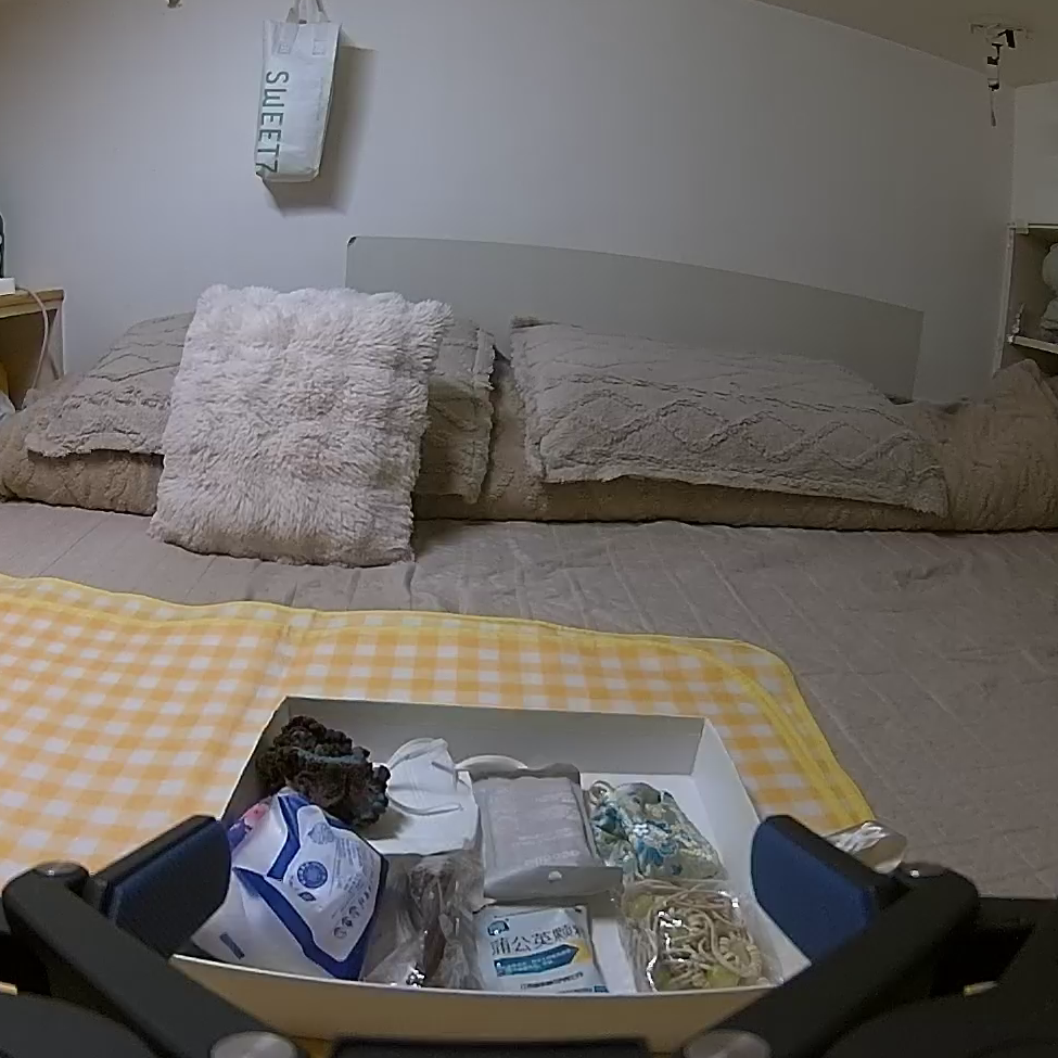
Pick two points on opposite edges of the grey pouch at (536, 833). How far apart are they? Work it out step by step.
True size ≈ 6.8 cm
Opposite edges: (481, 839), (591, 828)
Size in the image = √((591 − 481)² + (839 − 828)²) = 111 px
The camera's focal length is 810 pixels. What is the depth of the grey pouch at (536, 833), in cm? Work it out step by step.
Distance from the camera = focal length × true size / size in the image = 810 × 6.8 / 111 = 49.6 cm
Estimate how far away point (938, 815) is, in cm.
54.6
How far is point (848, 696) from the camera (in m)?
0.72
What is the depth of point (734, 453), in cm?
115.1
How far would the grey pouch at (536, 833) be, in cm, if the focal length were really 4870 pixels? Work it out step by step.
Distance from the camera = focal length × true size / size in the image = 4870 × 6.8 / 111 = 298.3 cm
